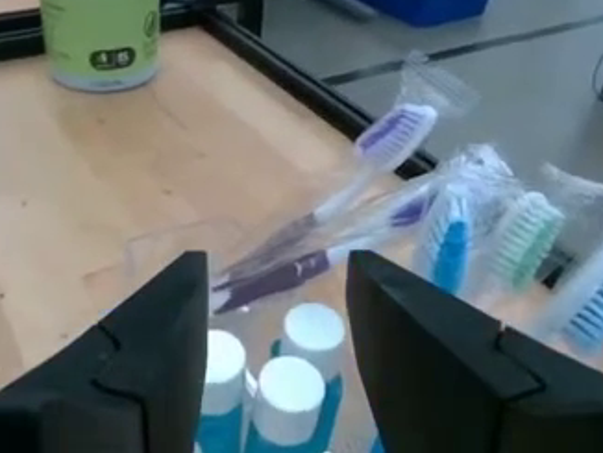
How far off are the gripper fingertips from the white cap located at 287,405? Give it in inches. Around 4.0 inches to the white cap located at 287,405.
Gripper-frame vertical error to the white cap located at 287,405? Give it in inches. The up/down move of the end effector in its own frame that lines it up with the white cap located at 287,405 is 3.3 inches down.
